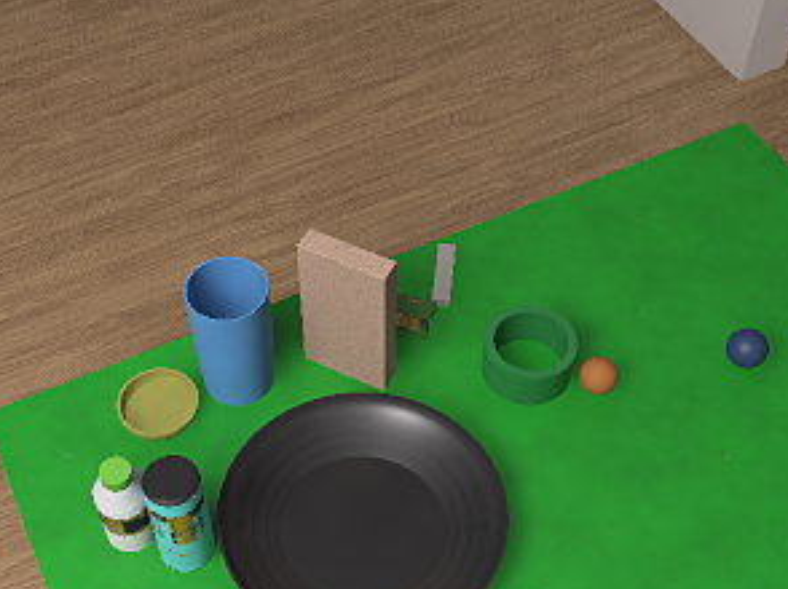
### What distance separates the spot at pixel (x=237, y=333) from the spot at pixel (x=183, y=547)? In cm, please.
21.2

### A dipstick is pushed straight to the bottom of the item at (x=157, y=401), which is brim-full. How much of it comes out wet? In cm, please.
1.4

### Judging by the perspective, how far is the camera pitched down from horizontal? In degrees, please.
51

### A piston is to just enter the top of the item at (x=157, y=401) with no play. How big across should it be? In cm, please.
7.9

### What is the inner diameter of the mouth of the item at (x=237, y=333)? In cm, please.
8.0

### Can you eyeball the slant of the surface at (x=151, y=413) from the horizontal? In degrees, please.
1

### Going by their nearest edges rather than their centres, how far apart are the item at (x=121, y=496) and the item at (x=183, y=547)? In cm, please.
0.8

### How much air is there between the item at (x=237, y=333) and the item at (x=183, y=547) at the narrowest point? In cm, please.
14.2

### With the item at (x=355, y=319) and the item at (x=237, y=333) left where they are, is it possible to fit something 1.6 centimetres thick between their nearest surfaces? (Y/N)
Y

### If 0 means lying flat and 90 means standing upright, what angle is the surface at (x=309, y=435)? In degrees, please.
27

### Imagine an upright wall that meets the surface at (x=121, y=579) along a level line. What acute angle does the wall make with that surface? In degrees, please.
90

